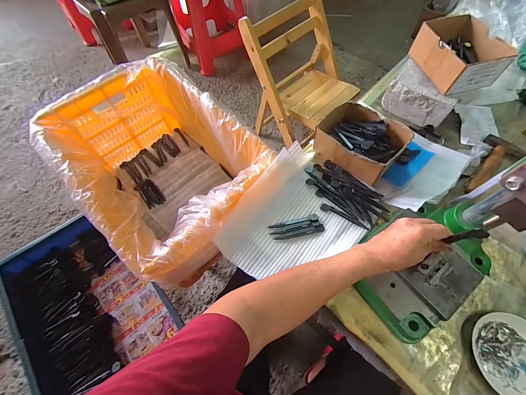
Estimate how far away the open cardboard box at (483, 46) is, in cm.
53.5
